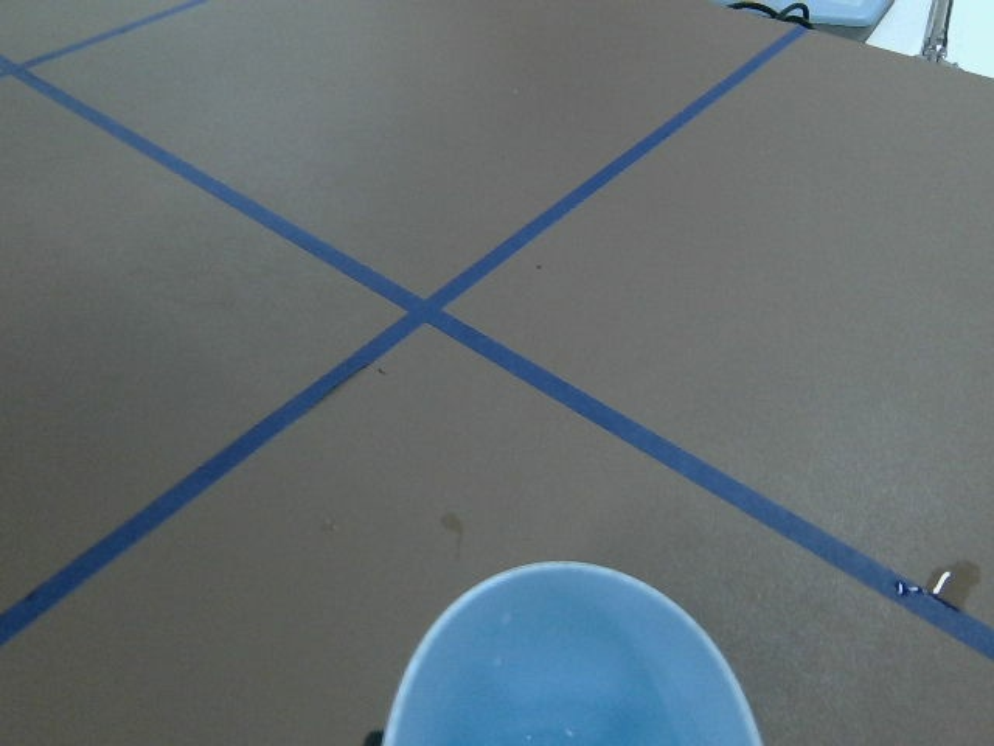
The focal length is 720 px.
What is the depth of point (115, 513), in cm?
25.1
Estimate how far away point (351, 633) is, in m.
0.220
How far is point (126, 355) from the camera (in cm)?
30.5
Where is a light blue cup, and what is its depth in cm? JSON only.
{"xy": [564, 653], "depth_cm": 17.1}
